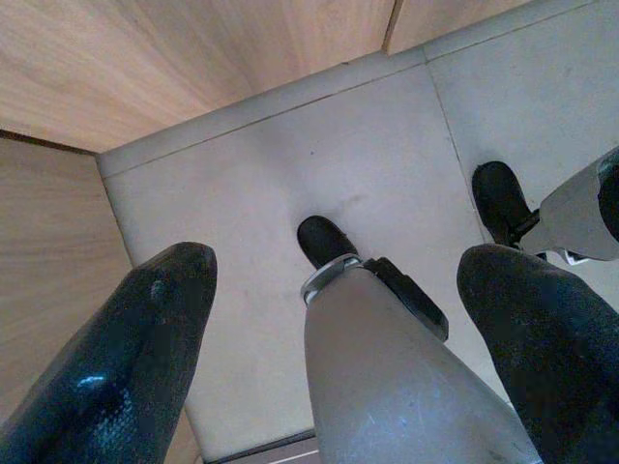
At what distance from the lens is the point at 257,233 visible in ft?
2.144

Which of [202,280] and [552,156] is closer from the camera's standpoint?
[202,280]

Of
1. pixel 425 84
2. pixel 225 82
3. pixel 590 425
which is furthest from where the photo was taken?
pixel 425 84

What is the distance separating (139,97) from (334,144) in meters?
0.295

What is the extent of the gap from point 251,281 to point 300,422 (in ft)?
0.853

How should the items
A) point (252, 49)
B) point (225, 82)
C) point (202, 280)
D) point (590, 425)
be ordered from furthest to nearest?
point (225, 82)
point (252, 49)
point (202, 280)
point (590, 425)

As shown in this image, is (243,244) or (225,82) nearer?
(225,82)

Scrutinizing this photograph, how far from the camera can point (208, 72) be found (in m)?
0.473

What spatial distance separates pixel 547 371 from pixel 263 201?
0.597 meters

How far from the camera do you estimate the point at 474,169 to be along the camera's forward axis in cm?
63.1

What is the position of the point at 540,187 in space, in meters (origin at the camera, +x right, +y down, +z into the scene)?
(0.371, -0.069, 0.630)

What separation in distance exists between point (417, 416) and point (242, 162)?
0.567 metres

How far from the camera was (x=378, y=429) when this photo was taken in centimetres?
12.4

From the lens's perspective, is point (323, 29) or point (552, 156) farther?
point (552, 156)

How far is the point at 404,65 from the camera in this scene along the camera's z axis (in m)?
0.622

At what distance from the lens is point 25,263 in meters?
0.438

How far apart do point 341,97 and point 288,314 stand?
0.368 metres

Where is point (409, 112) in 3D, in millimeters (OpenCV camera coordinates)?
(159, -188, 628)

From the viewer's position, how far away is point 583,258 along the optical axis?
0.459 m

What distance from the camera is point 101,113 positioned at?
0.481m

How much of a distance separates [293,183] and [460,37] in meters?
0.351

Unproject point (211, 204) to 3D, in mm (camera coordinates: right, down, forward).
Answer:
(-165, -42, 651)

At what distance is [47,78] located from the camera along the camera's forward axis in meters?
0.365
